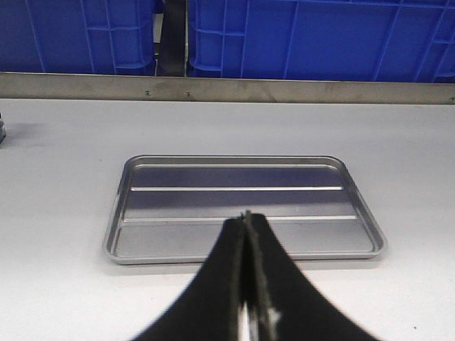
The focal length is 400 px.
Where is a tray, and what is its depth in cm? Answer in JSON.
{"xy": [225, 176], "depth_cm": 42.8}
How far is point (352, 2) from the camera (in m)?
0.52
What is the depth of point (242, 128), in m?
0.53
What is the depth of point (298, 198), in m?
0.41
